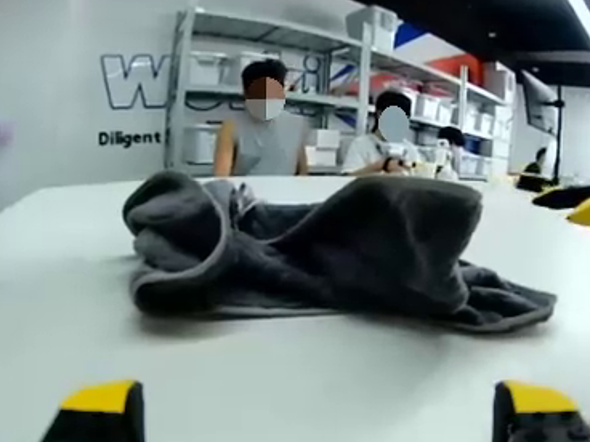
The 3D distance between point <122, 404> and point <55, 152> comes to 2.70 m.
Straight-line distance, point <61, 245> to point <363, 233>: 0.41 m.
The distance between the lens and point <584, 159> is 3.96 m.
